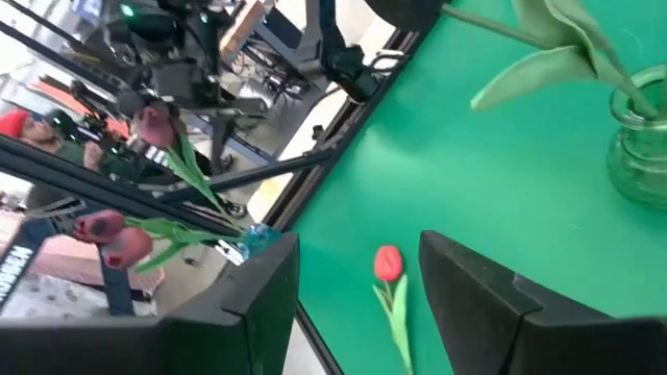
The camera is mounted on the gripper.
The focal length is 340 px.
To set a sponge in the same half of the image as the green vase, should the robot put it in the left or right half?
Right.
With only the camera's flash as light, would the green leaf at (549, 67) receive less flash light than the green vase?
No.
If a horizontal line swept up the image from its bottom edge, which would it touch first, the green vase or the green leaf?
The green vase.
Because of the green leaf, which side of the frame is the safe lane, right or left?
Left.
